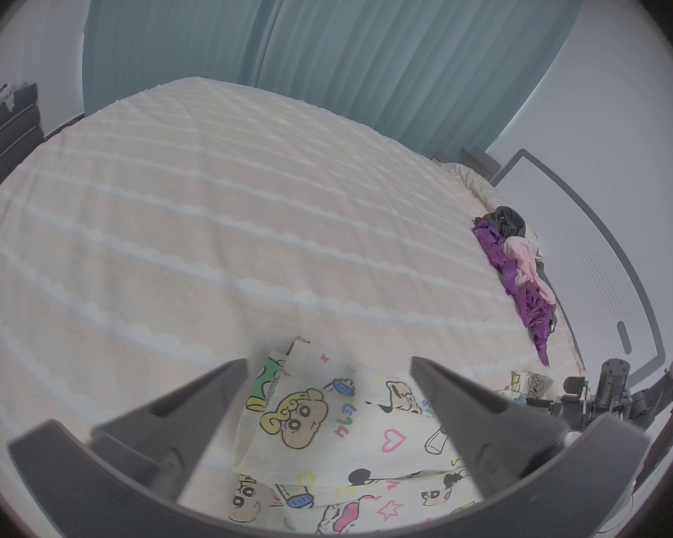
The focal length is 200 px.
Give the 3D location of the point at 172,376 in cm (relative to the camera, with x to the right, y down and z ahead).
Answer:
(-12.7, 8.5, 11.6)

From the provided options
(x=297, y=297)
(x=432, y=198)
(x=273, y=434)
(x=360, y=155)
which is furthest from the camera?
(x=432, y=198)

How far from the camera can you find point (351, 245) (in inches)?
11.27

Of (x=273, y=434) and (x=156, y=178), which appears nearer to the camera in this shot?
(x=273, y=434)

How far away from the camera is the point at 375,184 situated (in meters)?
0.454

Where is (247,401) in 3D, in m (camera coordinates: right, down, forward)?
(-0.067, 0.101, 0.127)

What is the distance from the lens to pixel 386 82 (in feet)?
2.948

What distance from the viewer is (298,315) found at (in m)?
0.191

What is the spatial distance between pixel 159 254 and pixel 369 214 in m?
0.323

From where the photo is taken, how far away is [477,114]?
41.17 inches

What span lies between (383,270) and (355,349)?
12.7 cm

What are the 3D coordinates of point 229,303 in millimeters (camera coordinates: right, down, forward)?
(-99, 33, 170)

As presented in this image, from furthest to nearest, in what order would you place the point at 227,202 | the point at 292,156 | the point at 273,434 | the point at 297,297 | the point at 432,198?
the point at 432,198
the point at 292,156
the point at 227,202
the point at 297,297
the point at 273,434

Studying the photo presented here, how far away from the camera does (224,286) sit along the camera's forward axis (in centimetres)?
17.7

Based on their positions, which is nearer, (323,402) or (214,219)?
(323,402)

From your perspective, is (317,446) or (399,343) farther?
(399,343)

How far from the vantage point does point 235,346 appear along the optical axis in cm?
15.2

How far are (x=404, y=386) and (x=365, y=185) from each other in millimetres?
390

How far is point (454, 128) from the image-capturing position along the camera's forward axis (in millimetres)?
1163

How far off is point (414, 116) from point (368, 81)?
38.5 cm

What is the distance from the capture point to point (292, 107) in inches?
24.75

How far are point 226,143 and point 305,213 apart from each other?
0.790ft

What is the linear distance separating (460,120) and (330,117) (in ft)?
3.601
